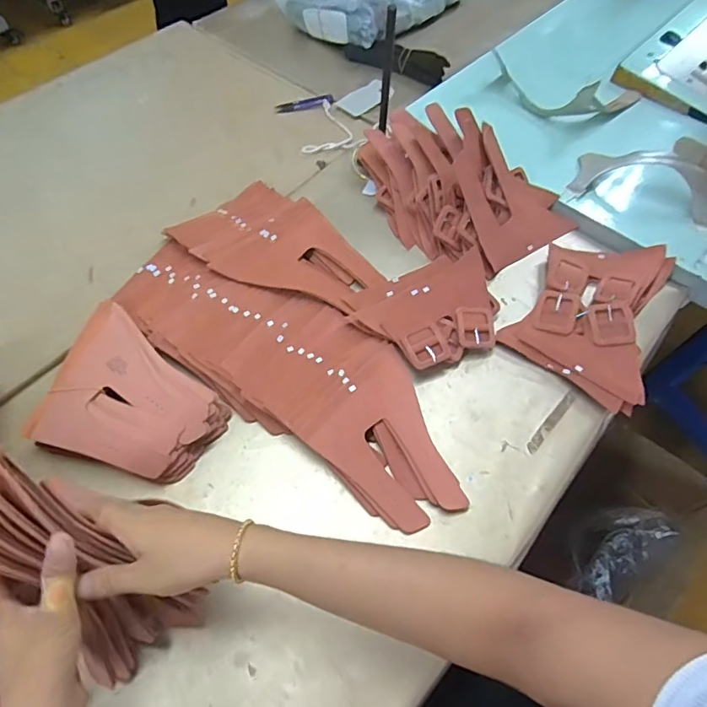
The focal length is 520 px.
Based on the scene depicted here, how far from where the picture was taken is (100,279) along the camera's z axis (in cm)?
67.1

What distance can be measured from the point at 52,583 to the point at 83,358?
0.277 metres

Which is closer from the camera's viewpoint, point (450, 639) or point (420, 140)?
point (450, 639)

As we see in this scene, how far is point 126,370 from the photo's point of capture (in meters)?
0.560

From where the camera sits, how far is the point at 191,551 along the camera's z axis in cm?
37.4

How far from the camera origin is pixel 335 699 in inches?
17.28

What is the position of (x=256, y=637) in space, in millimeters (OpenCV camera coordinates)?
(-86, 253, 461)

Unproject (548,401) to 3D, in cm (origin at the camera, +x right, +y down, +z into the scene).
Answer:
(22.1, 5.4, 58.5)

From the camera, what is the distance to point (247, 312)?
0.613m

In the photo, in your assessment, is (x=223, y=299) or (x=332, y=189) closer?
(x=223, y=299)

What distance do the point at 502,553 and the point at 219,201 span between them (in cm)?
58.7

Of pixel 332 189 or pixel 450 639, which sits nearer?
pixel 450 639

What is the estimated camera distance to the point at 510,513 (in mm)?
521

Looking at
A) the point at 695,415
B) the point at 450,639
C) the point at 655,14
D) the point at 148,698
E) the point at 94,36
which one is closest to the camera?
the point at 450,639

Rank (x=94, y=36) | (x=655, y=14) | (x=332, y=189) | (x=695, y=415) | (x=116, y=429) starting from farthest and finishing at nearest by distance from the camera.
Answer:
(x=94, y=36)
(x=695, y=415)
(x=655, y=14)
(x=332, y=189)
(x=116, y=429)

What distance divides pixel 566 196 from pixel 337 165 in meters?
0.337

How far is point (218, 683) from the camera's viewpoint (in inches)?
17.40

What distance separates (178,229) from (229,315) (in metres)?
0.163

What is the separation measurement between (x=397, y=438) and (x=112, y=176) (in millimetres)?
588

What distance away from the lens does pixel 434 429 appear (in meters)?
0.563

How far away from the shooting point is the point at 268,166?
77.1cm

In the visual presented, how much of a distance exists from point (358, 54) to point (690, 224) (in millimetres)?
620

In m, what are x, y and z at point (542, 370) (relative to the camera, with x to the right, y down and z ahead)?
(0.220, 0.020, 0.603)
